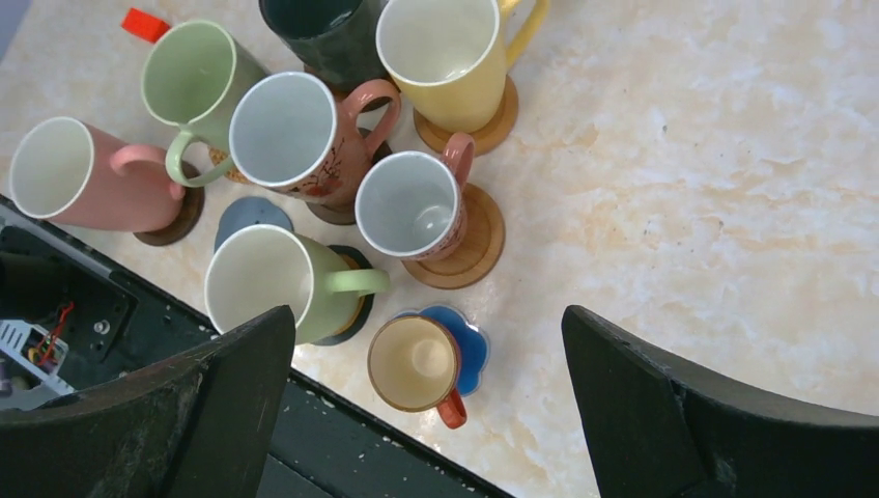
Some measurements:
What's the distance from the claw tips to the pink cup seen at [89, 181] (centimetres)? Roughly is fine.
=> 33 cm
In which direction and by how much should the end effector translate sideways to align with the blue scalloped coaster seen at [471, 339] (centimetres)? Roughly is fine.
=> Right by 3 cm
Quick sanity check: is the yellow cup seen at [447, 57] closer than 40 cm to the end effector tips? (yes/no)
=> Yes
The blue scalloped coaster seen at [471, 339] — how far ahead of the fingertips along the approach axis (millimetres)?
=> 96 mm
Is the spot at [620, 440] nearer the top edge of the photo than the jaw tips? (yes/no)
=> No
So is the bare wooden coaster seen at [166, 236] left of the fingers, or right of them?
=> Left
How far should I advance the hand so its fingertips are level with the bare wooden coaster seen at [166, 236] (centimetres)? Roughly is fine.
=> 21 cm
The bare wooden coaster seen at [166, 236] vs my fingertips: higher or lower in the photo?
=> Higher
